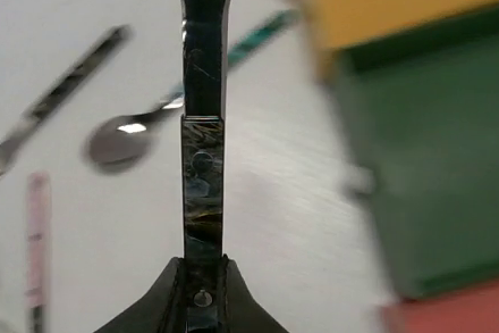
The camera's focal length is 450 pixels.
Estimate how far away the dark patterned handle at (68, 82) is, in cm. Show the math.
Physical size ≈ 11.8 cm
Opposite edges: (32, 119), (125, 26)
Size in the image = sqrt((125 - 32)^2 + (119 - 26)^2) = 132 px
Distance from the camera = focal length * physical size / size in the image = 450 * 11.8 / 132 = 40.2 cm
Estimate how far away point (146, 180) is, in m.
0.38
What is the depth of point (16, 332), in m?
0.38
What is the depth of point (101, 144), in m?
0.39
